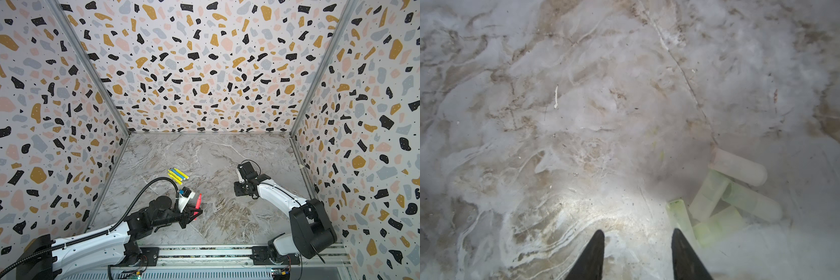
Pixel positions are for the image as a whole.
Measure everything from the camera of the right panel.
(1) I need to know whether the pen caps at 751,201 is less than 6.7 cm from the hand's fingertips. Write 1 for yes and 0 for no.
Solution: 0
